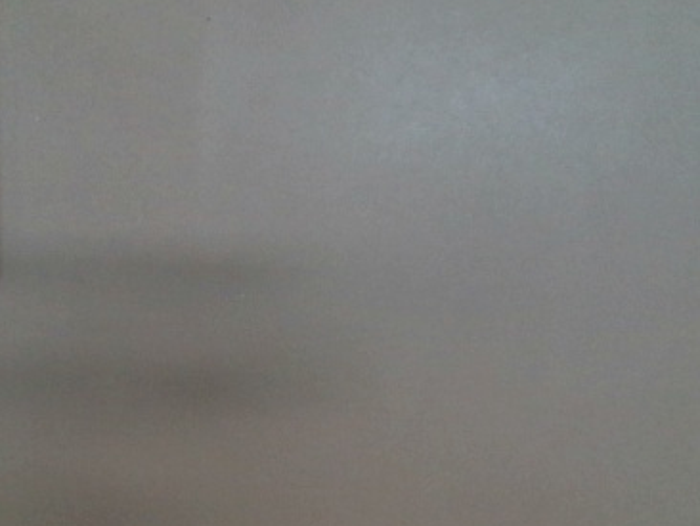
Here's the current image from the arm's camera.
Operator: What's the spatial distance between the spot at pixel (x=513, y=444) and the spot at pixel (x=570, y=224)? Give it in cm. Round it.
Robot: 19
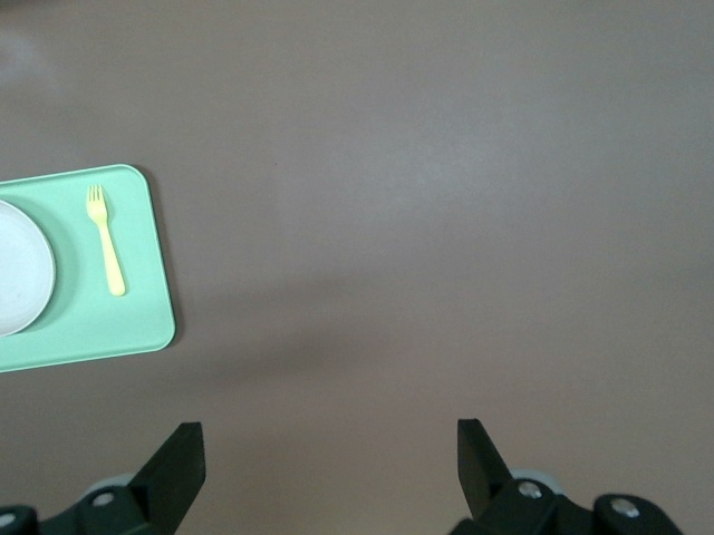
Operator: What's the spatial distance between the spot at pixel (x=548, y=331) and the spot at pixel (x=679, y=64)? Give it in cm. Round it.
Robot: 40
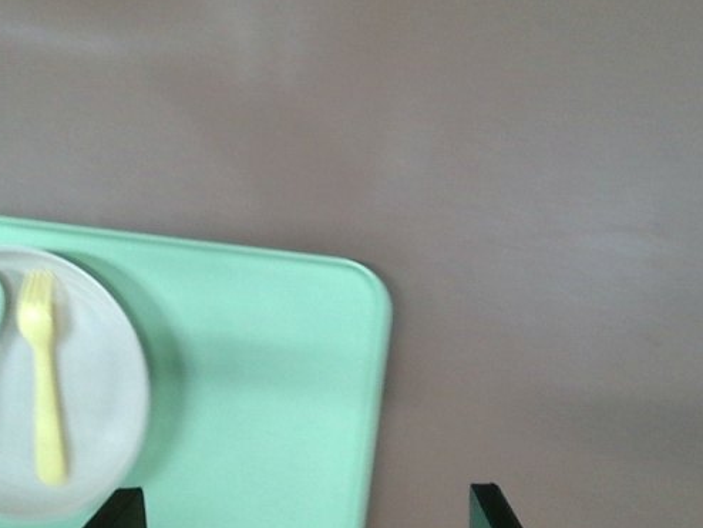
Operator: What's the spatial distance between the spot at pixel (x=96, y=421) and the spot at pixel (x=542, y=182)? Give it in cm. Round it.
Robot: 36
